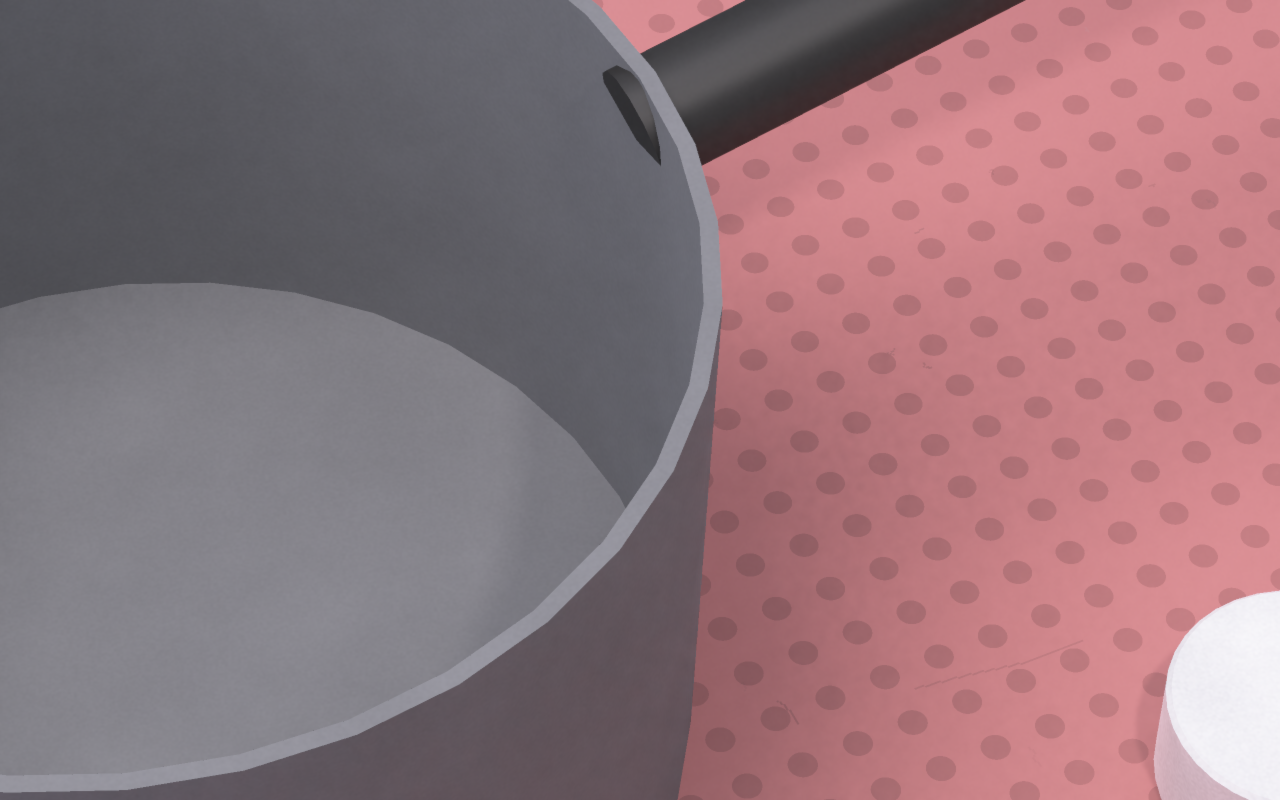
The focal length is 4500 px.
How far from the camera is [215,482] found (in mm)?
832

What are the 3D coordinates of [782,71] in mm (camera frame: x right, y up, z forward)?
(24, 55, 748)

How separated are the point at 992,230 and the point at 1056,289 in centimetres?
1.9

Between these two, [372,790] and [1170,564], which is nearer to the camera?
[372,790]

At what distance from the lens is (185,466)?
83.5 cm

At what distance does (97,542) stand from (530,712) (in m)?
0.158

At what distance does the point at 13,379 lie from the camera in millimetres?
847

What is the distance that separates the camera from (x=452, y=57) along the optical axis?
794 millimetres

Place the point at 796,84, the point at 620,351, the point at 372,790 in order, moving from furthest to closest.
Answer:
the point at 620,351 > the point at 796,84 > the point at 372,790

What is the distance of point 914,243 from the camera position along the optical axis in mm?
876

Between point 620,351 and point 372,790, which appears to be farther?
point 620,351

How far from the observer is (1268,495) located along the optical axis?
2.748 feet

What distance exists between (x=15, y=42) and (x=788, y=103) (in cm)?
15.0

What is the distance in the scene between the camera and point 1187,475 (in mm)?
841

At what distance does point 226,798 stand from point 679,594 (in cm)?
10.1

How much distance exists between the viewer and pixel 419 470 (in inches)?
32.85

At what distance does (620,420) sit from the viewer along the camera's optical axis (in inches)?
32.10

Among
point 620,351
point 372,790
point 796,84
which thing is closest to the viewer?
point 372,790

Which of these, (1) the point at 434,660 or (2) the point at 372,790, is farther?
(1) the point at 434,660

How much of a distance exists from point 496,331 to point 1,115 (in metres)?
0.100

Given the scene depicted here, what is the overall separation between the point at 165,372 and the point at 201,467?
0.024 meters

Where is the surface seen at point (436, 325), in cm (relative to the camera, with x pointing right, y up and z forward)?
(-3.9, 1.4, 85.2)

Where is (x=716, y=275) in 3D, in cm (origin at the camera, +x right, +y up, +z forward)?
(1.2, 2.0, 71.9)
